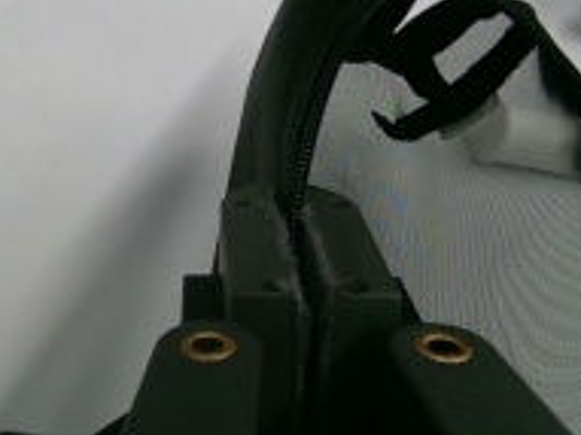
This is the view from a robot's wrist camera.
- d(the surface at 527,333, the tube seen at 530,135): 8.3 centimeters
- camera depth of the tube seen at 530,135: 26.9 centimeters
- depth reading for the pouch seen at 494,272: 24.1 centimeters
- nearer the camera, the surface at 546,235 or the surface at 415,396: the surface at 415,396
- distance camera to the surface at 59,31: 25.5 centimeters
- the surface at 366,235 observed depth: 9.7 centimeters
